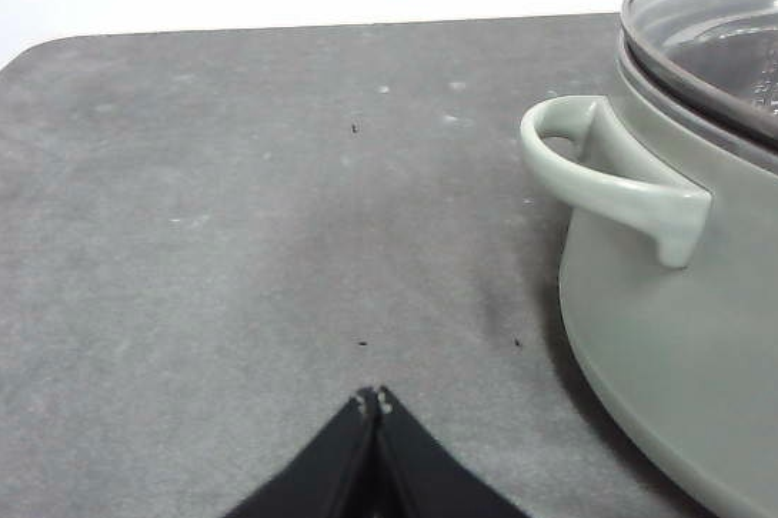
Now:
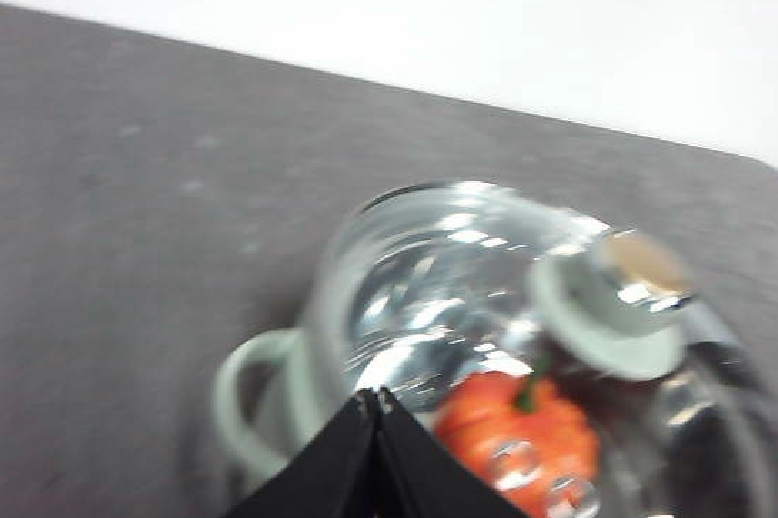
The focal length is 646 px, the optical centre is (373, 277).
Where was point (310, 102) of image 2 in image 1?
[556, 37]
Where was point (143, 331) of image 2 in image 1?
[427, 231]
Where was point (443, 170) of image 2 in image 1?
hidden
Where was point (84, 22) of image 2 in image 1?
[332, 25]
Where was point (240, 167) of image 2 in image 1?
[495, 98]
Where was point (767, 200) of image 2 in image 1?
out of view
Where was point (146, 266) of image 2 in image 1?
[419, 182]
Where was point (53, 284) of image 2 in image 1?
[338, 204]
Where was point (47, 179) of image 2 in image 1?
[320, 133]
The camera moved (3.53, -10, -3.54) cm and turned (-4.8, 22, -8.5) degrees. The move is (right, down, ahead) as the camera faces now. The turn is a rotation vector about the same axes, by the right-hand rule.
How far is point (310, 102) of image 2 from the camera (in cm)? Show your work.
In image 1: (556, 37)
Lens distortion: small
With the camera's turn undone = (556, 37) rotated by (4.8, -22, 8.5) degrees = (343, -4)
Parallax in y = -4 - 102 = -106 px
Pixels from centre = -4 - 277 = -281 px
Depth = (focal length · move down - pixels from centre · move ahead) / parallax = (646 · (-10) - (-281) · (-3.54)) / (-106) = (-6460 - 994.74) / (-106) = -7454.74 / (-106) = 70.3 cm
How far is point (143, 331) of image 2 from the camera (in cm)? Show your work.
In image 1: (427, 231)
Lens distortion: small
With the camera's turn undone = (427, 231) rotated by (4.8, -22, 8.5) degrees = (184, 162)
Parallax in y = 162 - 331 = -169 px
Pixels from centre = 162 - 277 = -115 px
Depth = (focal length · move down - pixels from centre · move ahead) / parallax = (646 · (-10) - (-115) · (-3.54)) / (-169) = (-6460 - 407.1) / (-169) = -6867.1 / (-169) = 40.6 cm
